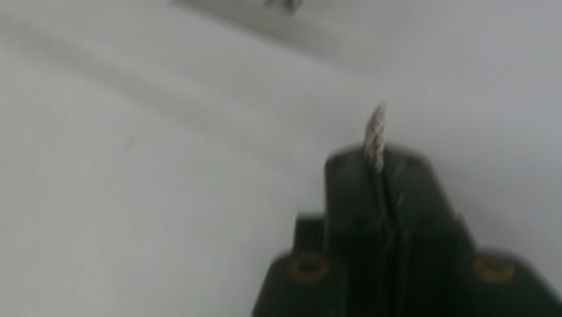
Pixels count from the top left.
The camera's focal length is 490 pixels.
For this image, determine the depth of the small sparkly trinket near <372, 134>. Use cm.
10.2 cm.
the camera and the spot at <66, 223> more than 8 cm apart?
Yes.
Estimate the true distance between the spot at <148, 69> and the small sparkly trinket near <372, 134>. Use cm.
9.6 cm.
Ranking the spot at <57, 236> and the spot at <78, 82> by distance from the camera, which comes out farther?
The spot at <78, 82>.
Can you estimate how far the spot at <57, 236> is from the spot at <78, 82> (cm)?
5.5 cm.
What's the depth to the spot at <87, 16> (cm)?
18.7 cm.
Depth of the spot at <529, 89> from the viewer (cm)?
14.1 cm.
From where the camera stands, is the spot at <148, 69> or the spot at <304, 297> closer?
The spot at <304, 297>.
